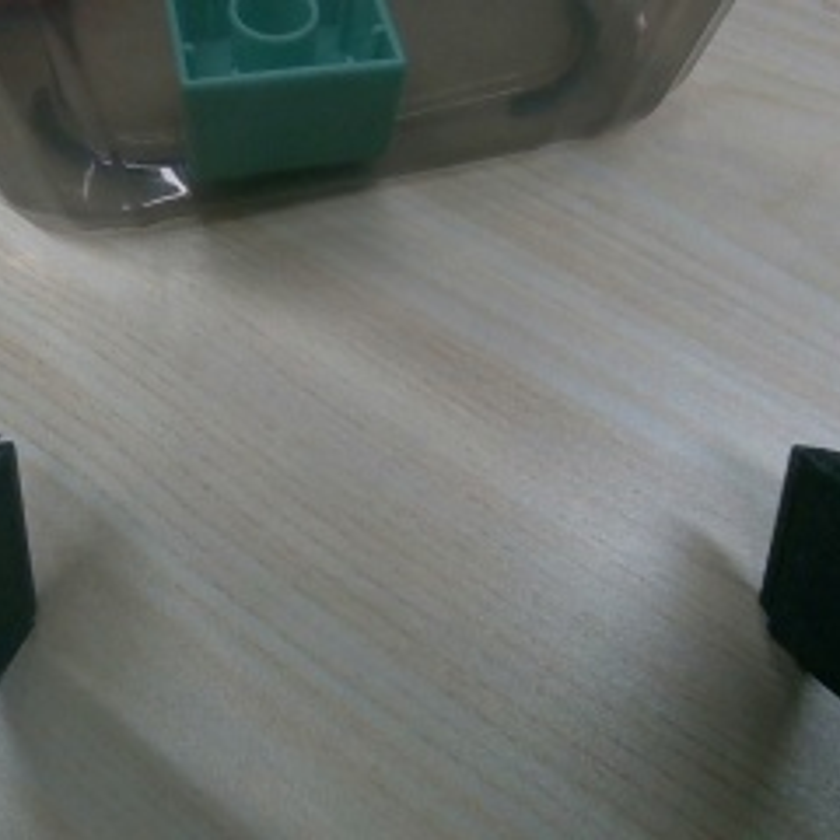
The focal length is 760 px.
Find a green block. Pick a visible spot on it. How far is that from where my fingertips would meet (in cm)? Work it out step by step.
Where the fingertips would meet: pixel (387, 463), depth ≈ 11.2 cm
Green block: pixel (288, 61), depth ≈ 10.8 cm
Forward = object depth - fingertip depth = 10.8 - 11.2 = -0.4 cm
Right of the fingertips ≈ -1.4 cm
Down from the fingertips ≈ -5.8 cm
Total distance = sqrt(forward^2 + right^2 + down^2) = sqrt((-0.4)^2 + (-1.4)^2 + (-5.8)^2) = 6.0 cm
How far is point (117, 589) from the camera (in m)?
0.098
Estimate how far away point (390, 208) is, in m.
0.127
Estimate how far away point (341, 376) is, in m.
0.112
